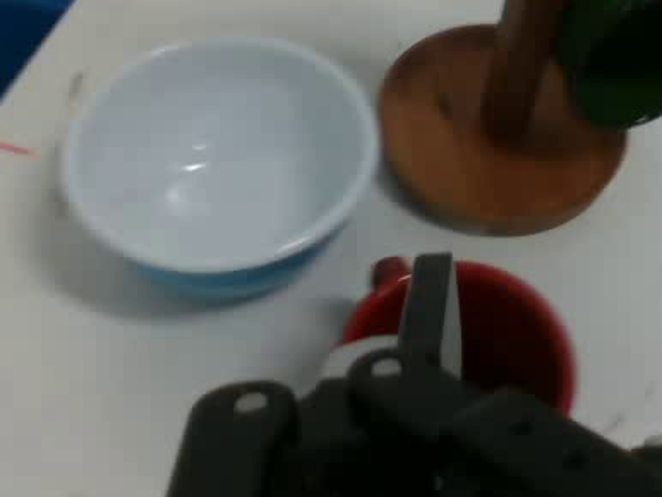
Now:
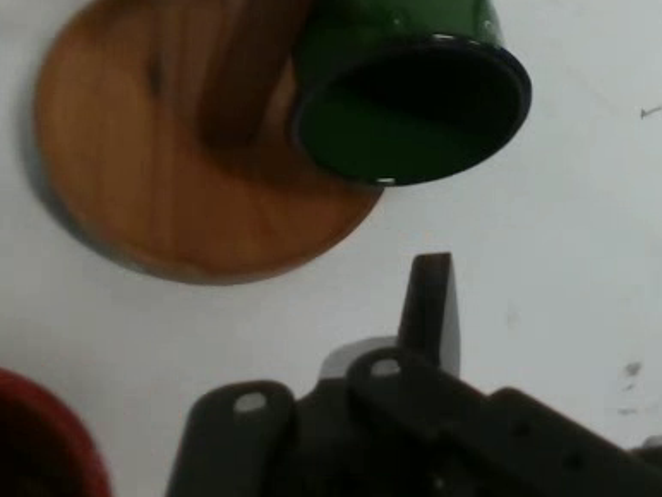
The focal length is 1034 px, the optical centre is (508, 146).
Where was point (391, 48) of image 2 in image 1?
[629, 9]
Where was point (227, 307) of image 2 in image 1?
[548, 245]
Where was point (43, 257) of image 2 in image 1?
[418, 240]
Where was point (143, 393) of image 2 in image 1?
hidden
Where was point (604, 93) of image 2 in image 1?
out of view
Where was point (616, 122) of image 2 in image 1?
out of view
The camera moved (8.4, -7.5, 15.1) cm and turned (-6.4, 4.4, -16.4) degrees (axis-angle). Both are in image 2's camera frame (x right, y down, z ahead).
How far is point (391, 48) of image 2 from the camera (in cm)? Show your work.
In image 1: (629, 9)
Lens distortion: small
With the camera's turn undone = (629, 9) rotated by (6.4, -4.4, 16.4) degrees = (602, -78)
Disparity in x = 602 - 391 = 211 px
Pixels from centre = 602 - 508 = 94 px
Depth = (focal length * move right - pixels from centre * move ahead) / disparity = (1034 * 8.4 - 94 * 15.1) / 211 = (8685.6 - 1419.4) / 211 = 7266.2 / 211 = 34.4 cm
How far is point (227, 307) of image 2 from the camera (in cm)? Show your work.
In image 1: (548, 245)
Lens distortion: small
With the camera's turn undone = (548, 245) rotated by (6.4, -4.4, 16.4) degrees = (456, 127)
Disparity in x = 456 - 227 = 229 px
Pixels from centre = 456 - 508 = -52 px
Depth = (focal length * move right - pixels from centre * move ahead) / disparity = (1034 * 8.4 - (-52) * 15.1) / 229 = (8685.6 - (-785.2)) / 229 = 9470.8 / 229 = 41.4 cm
